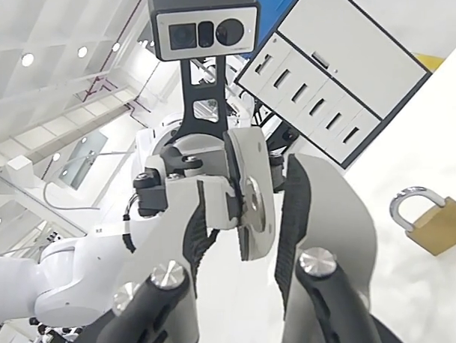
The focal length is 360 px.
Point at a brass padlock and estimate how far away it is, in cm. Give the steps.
Location: (438, 222)
Edge pixels: (414, 241), (447, 197)
Apparent size = √((447 - 414)² + (241 - 197)²) = 55 px
Actual size ≈ 4.3 cm
Distance = focal length · actual size / apparent size = 360 · 4.3 / 55 = 28.1 cm
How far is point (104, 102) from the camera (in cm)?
593.3
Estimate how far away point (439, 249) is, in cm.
28.3
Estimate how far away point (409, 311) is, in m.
0.276
